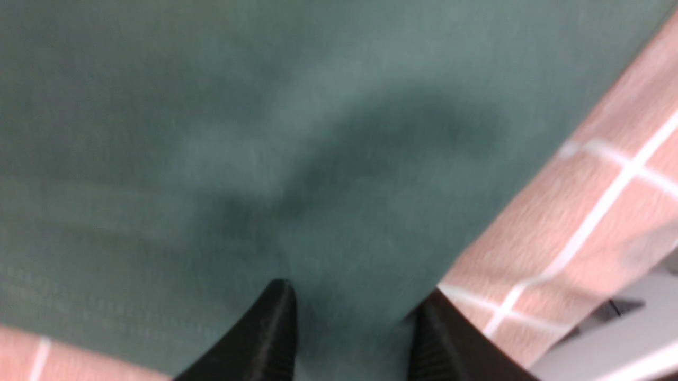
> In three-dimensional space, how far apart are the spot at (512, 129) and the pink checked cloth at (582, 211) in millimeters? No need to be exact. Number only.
27
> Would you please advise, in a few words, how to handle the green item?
Grip gently and lift slowly.
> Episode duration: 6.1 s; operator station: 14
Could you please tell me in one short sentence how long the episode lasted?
The episode lasted 6.1 s.
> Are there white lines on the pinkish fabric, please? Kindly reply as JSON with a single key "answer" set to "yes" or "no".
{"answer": "yes"}
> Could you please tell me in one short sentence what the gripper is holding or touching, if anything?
The gripper appears to be pinching a dark green piece of fabric.
